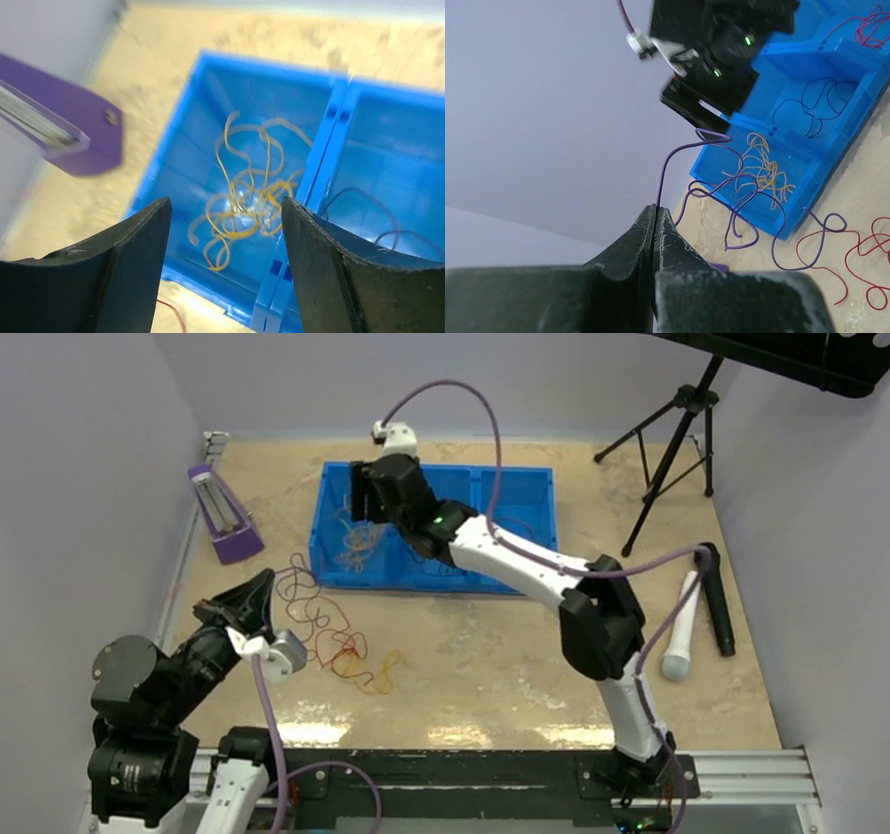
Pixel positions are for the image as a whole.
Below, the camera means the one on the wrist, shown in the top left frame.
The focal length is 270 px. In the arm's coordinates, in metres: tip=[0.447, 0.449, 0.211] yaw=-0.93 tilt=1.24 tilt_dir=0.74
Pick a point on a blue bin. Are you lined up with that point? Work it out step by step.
Blue bin: at (174, 156)
Spot straight below the gripper: (274, 239)
Offset right in the image: about -0.085 m
Offset up in the image: about 0.077 m
Image right, in the arm's axes = (cos(yaw), sin(yaw)) = (cos(-0.93), sin(-0.93)) = (0.598, -0.802)
Image up, in the arm's axes = (-sin(yaw), cos(yaw)) = (0.802, 0.598)
Move = offset right * image right + offset up * image up = -0.085 * (0.598, -0.802) + 0.077 * (0.802, 0.598) = (0.011, 0.114) m
New position = tip + move = (0.447, 0.449) + (0.011, 0.114) = (0.458, 0.563) m
Length of the move = sqrt(0.011^2 + 0.114^2) = 0.115 m
Lined up (within 0.02 m)? 0.115 >= 0.02, so no
